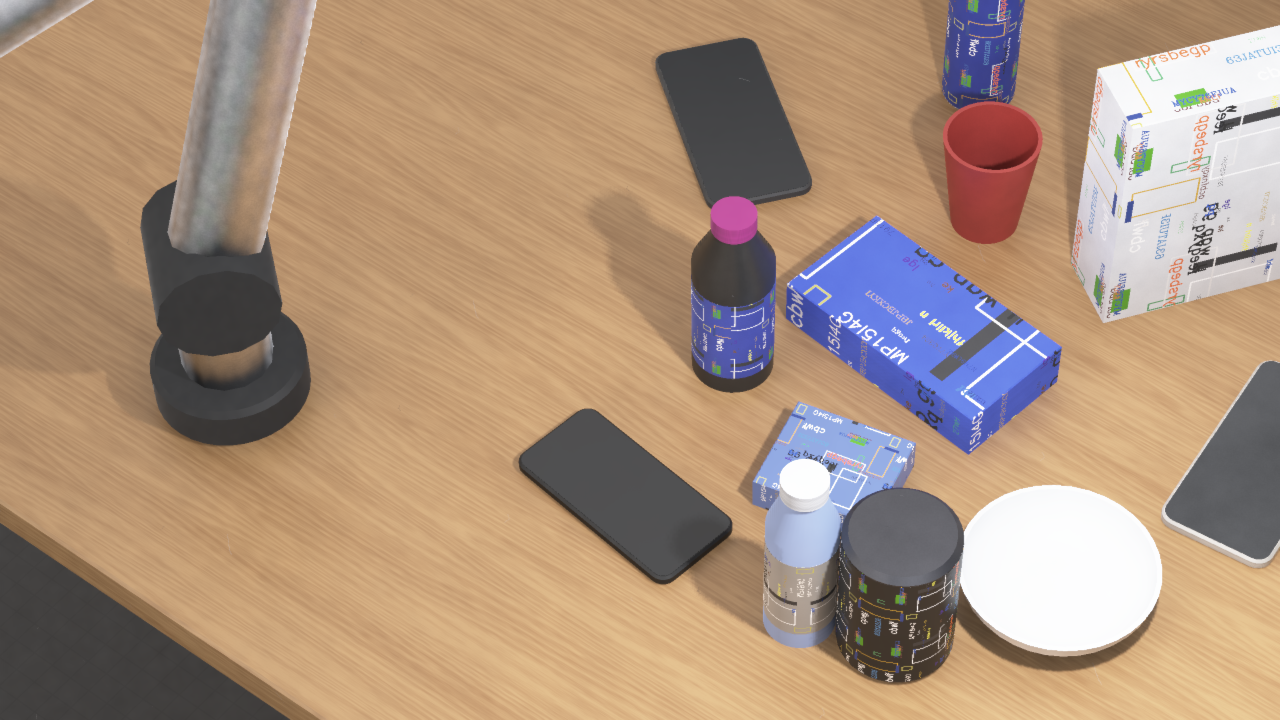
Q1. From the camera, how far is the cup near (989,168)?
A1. Its depth is about 7.0 ft.

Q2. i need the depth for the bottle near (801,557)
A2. The camera is 6.0 ft from the bottle near (801,557).

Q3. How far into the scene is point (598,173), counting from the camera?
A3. Approximately 7.1 ft.

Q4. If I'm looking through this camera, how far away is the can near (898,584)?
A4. Around 5.9 ft.

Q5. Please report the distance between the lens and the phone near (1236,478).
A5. Its depth is about 6.4 ft.

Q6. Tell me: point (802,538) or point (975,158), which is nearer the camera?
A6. Point (802,538), I think.

